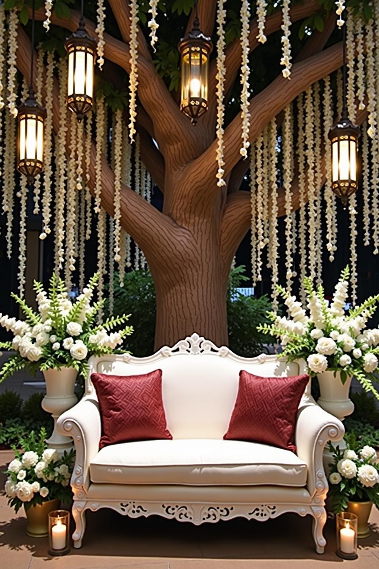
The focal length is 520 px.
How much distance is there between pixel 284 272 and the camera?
12.0 metres

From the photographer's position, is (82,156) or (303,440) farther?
(82,156)

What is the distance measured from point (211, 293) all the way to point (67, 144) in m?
1.56

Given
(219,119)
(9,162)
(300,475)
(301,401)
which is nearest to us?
(300,475)

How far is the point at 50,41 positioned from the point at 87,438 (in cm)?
291

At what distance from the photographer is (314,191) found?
393 centimetres

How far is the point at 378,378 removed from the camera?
280 cm

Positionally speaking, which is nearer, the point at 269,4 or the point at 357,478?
the point at 357,478

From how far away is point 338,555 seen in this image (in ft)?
7.29

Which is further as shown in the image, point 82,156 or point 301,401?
point 82,156

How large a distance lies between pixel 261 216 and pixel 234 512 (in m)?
2.29

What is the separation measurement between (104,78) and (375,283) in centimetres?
846

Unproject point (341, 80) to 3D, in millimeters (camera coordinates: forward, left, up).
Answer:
(3957, -1168, 1563)

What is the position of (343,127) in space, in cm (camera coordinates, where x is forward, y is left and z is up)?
(334, -100, 102)

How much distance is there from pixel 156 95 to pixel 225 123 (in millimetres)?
1186

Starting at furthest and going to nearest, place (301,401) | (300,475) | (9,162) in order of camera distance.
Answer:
1. (9,162)
2. (301,401)
3. (300,475)

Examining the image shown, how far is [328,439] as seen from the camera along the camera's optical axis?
2270 mm

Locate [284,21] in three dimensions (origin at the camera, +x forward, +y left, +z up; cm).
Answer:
(316, -58, 161)

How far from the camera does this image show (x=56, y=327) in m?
2.71

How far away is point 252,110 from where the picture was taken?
3.70 metres

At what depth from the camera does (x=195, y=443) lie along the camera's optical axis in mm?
2580

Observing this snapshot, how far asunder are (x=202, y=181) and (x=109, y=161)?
52.3 inches

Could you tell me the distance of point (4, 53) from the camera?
3756mm
